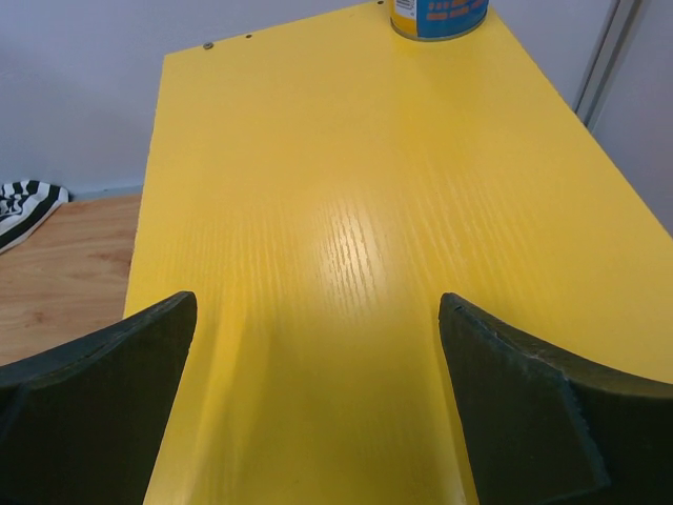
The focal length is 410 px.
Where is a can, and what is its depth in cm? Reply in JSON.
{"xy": [422, 20], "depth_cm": 25.5}
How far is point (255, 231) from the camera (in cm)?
20.2
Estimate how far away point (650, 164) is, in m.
0.501
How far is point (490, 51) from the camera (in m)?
0.248
